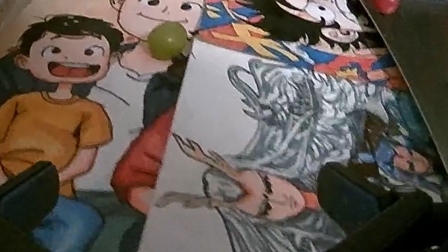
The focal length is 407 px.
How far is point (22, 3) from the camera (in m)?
0.266
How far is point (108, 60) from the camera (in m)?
0.278
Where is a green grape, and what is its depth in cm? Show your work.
Pixel: (167, 41)
Opposite edges: (148, 51), (187, 32)
Apparent span = √((187 - 148)² + (51 - 32)²) = 43 px
True span ≈ 3.1 cm
Depth = focal length · true span / apparent span = 407 · 3.1 / 43 = 29.3 cm
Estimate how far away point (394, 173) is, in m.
0.224
